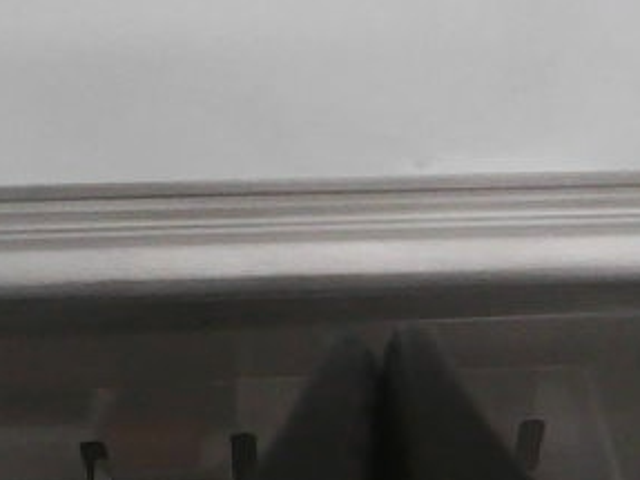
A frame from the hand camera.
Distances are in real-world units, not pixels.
Prompt: How far is point (108, 114) away from point (114, 224)? No need to be exact.
Response: The distance of point (108, 114) from point (114, 224) is about 0.02 meters.

Prompt: How far from point (589, 27) is point (375, 302)? No need to be exact.
Response: Point (375, 302) and point (589, 27) are 0.06 meters apart.

Prompt: What's the depth to point (375, 302)? No need to be exact.
Response: The camera is separated from point (375, 302) by 0.19 meters.

Prompt: What's the camera's distance to point (114, 224)? No need to be exact.
Response: From the look of it, point (114, 224) is 0.19 meters from the camera.

Prompt: distance camera point (291, 23)
No need to be exact.
Response: The z-distance from the camera to point (291, 23) is 0.19 meters.

Prompt: What is the distance between the camera and point (589, 27)? No need to be exact.
Response: The z-distance from the camera to point (589, 27) is 0.19 meters.

Prompt: Can you tell how far point (208, 139) is from the camera? No need to be exact.
Response: Relative to the camera, point (208, 139) sits at a depth of 0.19 meters.

Prompt: Please report the distance between the lens and point (337, 81). No need to be exact.
Response: Looking through the camera, point (337, 81) is about 0.19 meters away.

